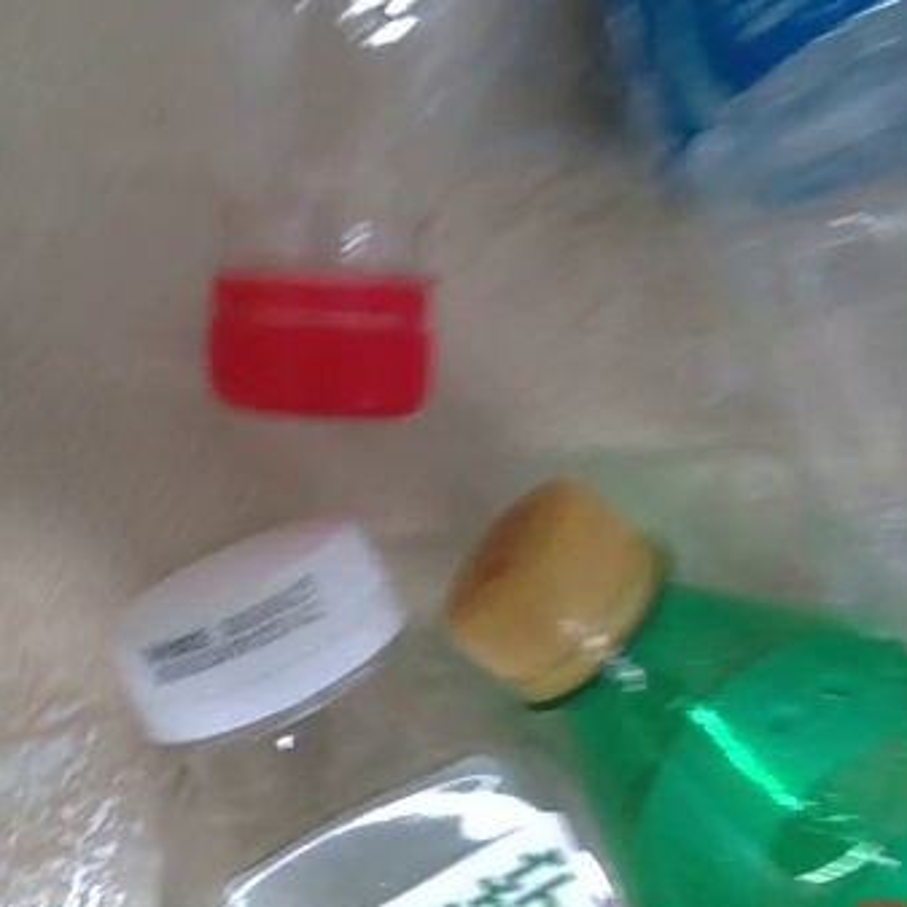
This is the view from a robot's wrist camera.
If a person described the green bottle near (784,776) as being to the left of the red cap near (300,340) here, did they make an error? yes
If the photo were cut vertically halfway between the white cap near (265,623) and the green bottle near (784,776), would the green bottle near (784,776) be on the right or left piece? right
Would a line sliding down from the top of the photo reach the green bottle near (784,776) before the white cap near (265,623)? no
